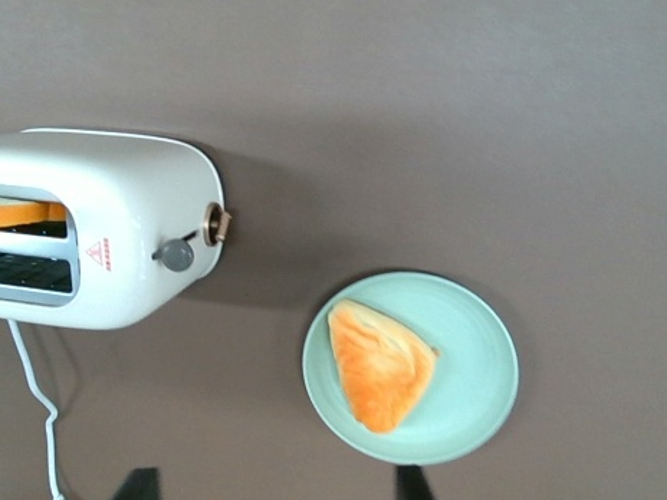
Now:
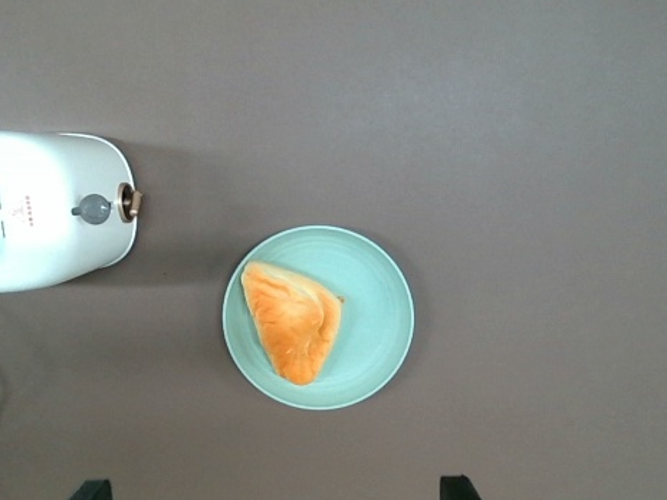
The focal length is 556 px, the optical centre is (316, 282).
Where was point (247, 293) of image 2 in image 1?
[333, 337]
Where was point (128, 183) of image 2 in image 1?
[217, 202]
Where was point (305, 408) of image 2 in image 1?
[378, 457]
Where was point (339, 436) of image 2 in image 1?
hidden
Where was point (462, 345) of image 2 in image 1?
[565, 419]
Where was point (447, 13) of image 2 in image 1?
[625, 35]
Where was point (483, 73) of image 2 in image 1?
[657, 115]
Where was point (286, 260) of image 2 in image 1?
[381, 301]
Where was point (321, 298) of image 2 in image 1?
[414, 352]
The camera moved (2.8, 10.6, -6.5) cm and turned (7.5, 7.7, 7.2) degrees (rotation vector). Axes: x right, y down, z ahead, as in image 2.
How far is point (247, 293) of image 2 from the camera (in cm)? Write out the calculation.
Match in image 1: (333, 337)
Lens distortion: small
Without the rotation = (333, 337) rotated by (-7.5, -7.7, -7.2) degrees = (269, 414)
Parallax in y = 414 − 293 = 121 px
Pixels from centre = 414 − 282 = 132 px
Depth = (focal length × move down − pixels from centre × move ahead) / parallax = (556 × 10.6 − 132 × (-6.5)) / 121 = (5893.6 − (-858)) / 121 = 6751.6 / 121 = 55.8 cm
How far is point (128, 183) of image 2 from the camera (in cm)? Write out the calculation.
Match in image 1: (217, 202)
Lens distortion: small
Without the rotation = (217, 202) rotated by (-7.5, -7.7, -7.2) degrees = (134, 292)
Parallax in y = 292 − 183 = 109 px
Pixels from centre = 292 − 282 = 10 px
Depth = (focal length × move down − pixels from centre × move ahead) / parallax = (556 × 10.6 − 10 × (-6.5)) / 109 = (5893.6 − (-65)) / 109 = 5958.6 / 109 = 54.7 cm
